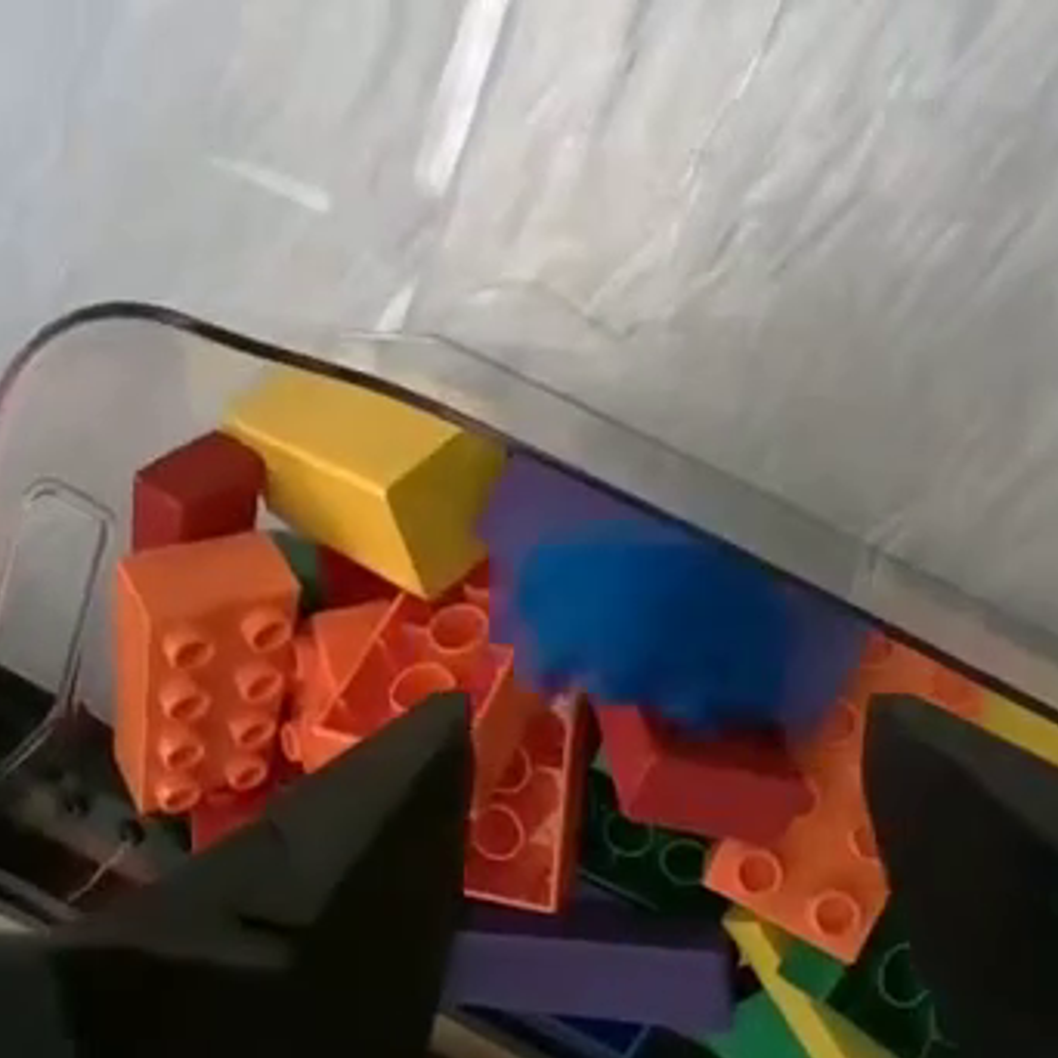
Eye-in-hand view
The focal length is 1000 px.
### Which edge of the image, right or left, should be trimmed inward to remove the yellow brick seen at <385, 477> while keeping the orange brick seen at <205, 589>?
right

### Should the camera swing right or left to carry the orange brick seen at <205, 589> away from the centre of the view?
right

